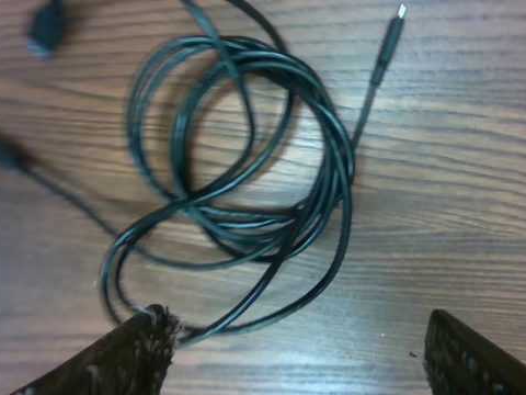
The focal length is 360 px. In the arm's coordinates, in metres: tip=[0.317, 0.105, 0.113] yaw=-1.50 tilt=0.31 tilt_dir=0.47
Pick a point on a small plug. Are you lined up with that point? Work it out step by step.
Small plug: pixel (46, 31)
Going straight down, the gripper lands at: (331, 225)
Gap right in the image ~ -0.166 m
Gap up in the image ~ 0.113 m
Image right, in the arm's axes = (cos(yaw), sin(yaw)) = (cos(-1.50), sin(-1.50)) = (0.071, -0.997)
Image up, in the arm's axes = (-sin(yaw), cos(yaw)) = (0.997, 0.071)
Move = gap right * image right + gap up * image up = -0.166 * (0.071, -0.997) + 0.113 * (0.997, 0.071) = (0.101, 0.174) m
New position = tip + move = (0.317, 0.105) + (0.101, 0.174) = (0.418, 0.279) m
Length of the move = sqrt(0.101**2 + 0.174**2) = 0.201 m
Lined up (within 0.02 m)? 0.201 >= 0.02, so no
